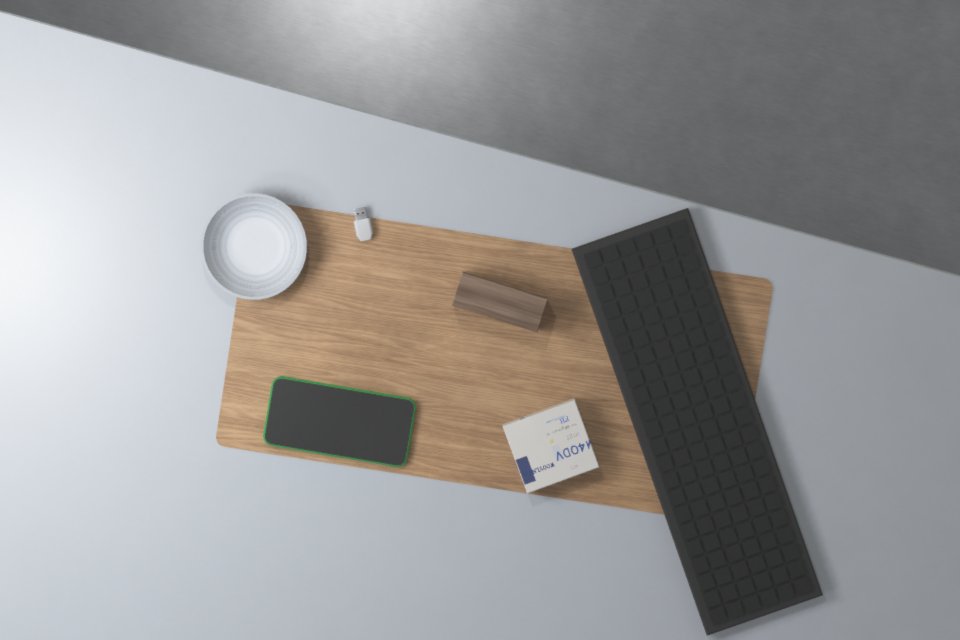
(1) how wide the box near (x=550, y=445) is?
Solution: Approx. 0.08 metres.
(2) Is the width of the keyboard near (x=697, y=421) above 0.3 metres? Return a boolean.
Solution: False
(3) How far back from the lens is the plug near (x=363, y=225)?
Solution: Approx. 2.74 metres.
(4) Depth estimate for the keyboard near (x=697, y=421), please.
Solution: Approx. 2.74 metres.
